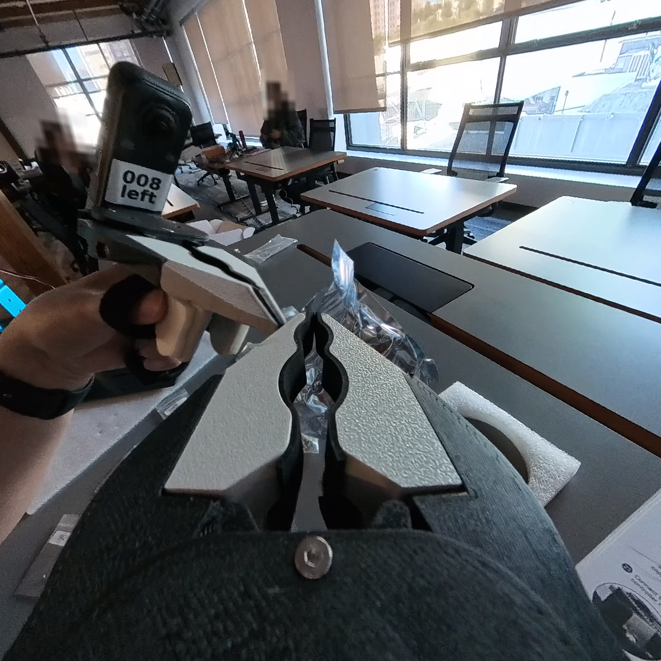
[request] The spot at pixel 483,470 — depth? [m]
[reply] I'd say 0.068 meters.
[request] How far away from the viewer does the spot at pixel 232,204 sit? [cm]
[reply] Roughly 485.8 centimeters.
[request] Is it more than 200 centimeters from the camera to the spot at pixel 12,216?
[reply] Yes.
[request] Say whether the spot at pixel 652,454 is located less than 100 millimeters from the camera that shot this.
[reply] No.
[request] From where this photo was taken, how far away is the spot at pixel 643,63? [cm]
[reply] About 233.5 centimeters.
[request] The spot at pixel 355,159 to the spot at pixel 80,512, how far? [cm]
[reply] About 519.0 centimeters, straight-line.
